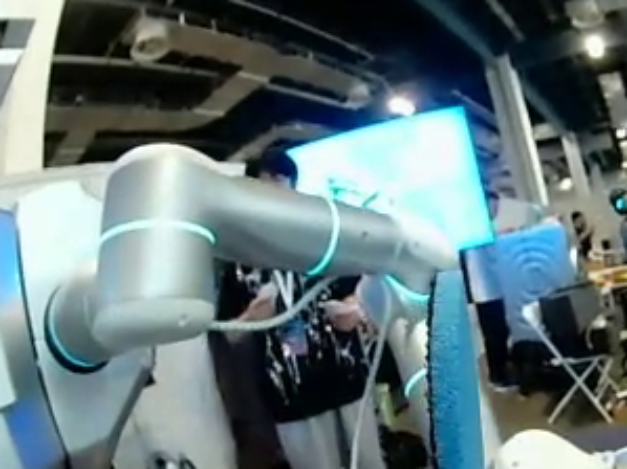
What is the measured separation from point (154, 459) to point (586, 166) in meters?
6.914

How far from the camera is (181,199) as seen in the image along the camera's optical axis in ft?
1.330

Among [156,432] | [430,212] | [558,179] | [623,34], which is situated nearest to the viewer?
[430,212]

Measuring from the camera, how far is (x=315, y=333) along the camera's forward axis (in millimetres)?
1441

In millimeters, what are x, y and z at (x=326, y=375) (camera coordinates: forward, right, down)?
(1425, 33, 465)

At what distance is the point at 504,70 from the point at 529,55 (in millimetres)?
443

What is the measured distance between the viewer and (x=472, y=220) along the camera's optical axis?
178.1 cm

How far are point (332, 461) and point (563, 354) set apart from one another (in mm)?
1699

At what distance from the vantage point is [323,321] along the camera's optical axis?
4.762ft

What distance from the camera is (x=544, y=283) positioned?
269.0cm

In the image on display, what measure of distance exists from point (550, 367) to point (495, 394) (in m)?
0.781

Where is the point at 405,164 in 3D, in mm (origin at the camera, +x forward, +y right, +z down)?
(1885, 381, -309)

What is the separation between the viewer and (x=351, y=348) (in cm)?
145.4

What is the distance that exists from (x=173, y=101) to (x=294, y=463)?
5105mm

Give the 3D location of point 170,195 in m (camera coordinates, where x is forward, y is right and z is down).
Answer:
(0.401, -0.135, -0.042)

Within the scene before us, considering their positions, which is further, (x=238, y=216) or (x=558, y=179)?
(x=558, y=179)

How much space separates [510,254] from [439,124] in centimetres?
149.6

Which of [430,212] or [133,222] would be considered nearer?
[133,222]

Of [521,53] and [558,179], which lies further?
[558,179]

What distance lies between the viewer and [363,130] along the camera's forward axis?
196.2cm

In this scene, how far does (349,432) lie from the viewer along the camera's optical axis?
1442 mm

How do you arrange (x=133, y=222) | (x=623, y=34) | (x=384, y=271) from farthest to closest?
(x=623, y=34), (x=384, y=271), (x=133, y=222)

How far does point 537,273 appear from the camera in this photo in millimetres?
2737
